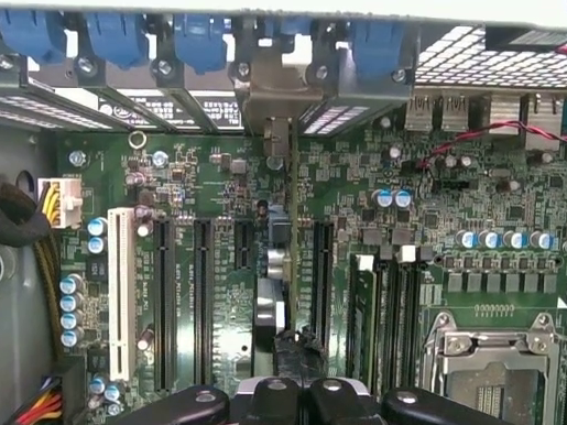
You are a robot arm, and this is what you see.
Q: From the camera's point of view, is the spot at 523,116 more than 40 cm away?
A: no
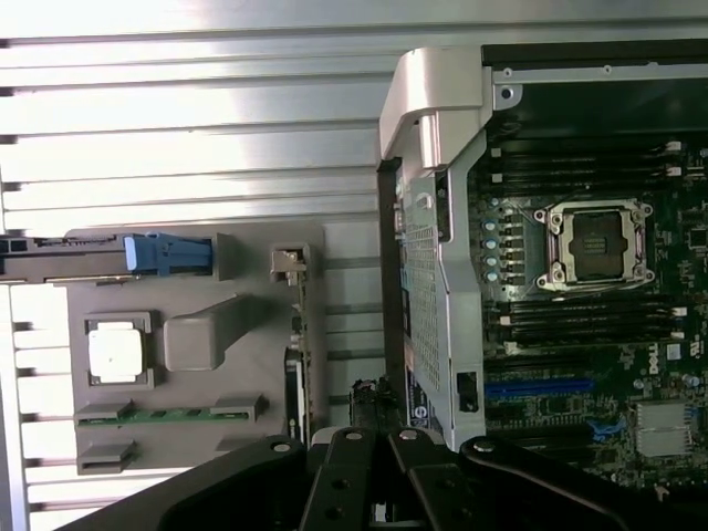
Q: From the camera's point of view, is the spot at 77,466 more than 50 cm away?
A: no
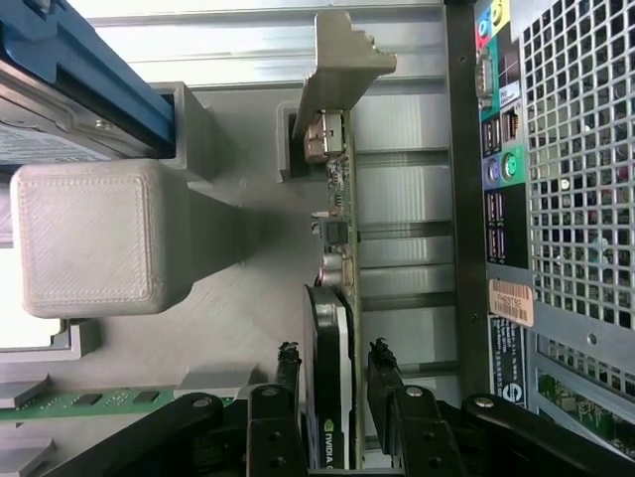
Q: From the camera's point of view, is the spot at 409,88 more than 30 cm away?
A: no
